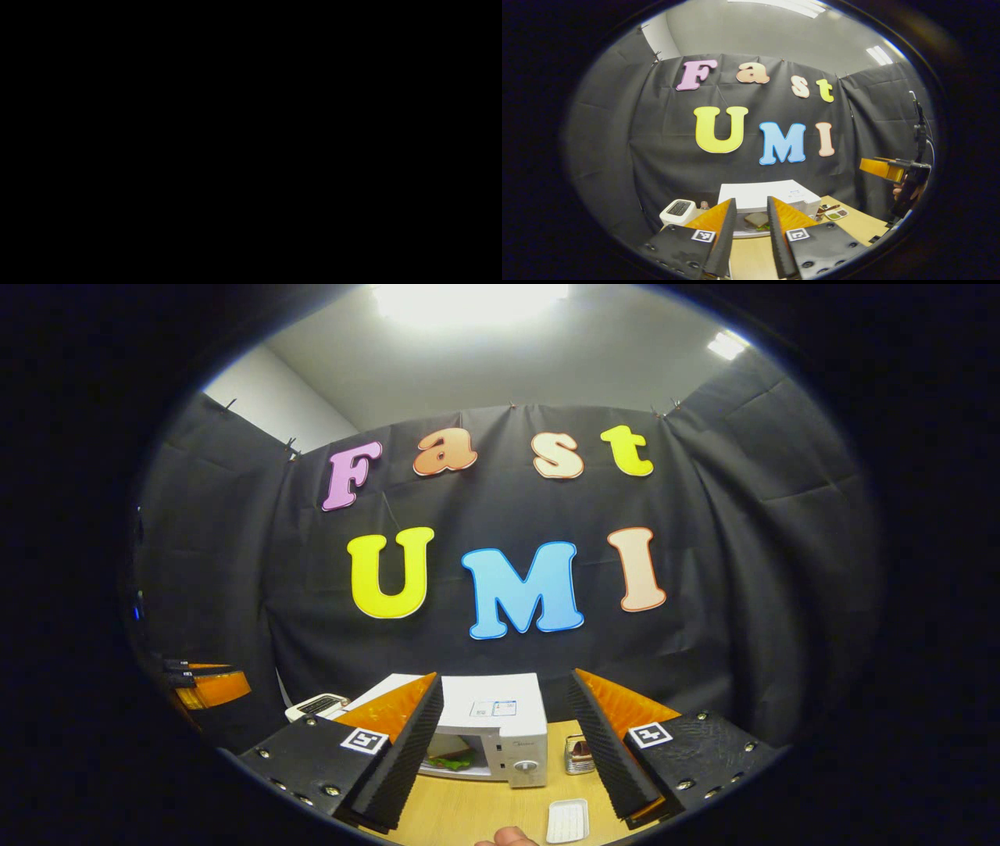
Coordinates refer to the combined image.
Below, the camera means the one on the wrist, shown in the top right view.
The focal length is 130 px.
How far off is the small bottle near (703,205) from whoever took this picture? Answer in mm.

474

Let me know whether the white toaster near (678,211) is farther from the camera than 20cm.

yes

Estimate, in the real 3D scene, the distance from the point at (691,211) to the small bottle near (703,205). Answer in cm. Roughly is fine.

10

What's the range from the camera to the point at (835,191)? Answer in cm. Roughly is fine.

84

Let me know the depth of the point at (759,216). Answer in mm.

561

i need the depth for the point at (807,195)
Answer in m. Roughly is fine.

0.47

